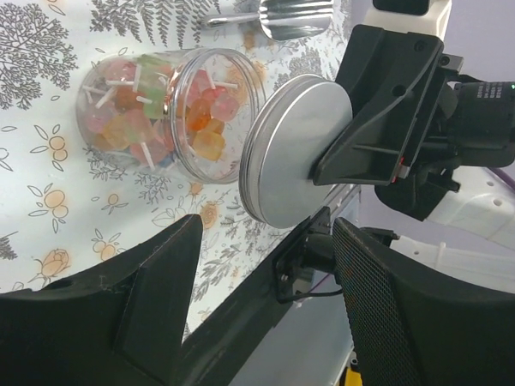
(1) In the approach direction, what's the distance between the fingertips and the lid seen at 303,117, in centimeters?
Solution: 4.7 centimeters
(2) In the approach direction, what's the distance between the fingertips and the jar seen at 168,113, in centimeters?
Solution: 7.2 centimeters
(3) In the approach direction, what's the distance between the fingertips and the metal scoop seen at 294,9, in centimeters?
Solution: 29.8 centimeters
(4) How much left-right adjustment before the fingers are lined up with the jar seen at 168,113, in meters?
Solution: left by 0.056 meters
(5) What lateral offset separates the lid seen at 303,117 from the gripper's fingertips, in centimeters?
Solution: right by 1.9 centimeters
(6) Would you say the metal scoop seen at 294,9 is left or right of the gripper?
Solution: right
